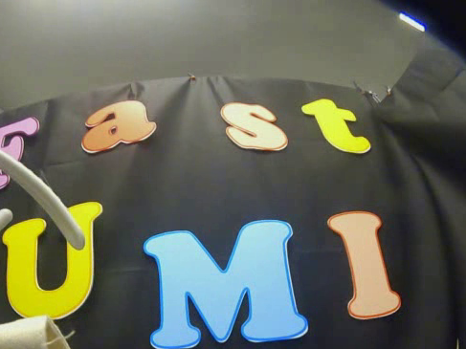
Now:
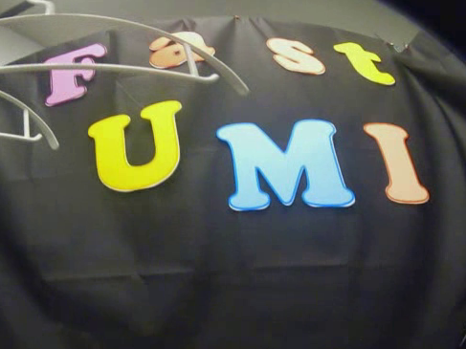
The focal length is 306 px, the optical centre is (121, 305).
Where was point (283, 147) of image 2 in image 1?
[223, 263]
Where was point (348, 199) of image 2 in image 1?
[299, 328]
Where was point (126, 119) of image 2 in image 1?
[42, 224]
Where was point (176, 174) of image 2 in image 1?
[89, 303]
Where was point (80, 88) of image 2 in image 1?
[4, 177]
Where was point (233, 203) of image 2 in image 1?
[156, 340]
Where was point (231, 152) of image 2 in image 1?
[158, 273]
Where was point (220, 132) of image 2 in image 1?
[148, 244]
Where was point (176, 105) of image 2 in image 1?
[97, 208]
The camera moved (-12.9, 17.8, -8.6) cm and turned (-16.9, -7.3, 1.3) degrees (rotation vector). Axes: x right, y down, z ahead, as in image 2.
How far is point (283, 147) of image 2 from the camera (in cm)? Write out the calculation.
Match in image 1: (223, 263)
Lens distortion: too large to triangulate
Depth by eye: about 60.3 cm
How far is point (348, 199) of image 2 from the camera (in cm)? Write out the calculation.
Match in image 1: (299, 328)
Lens distortion: too large to triangulate
Depth by eye: about 56.7 cm
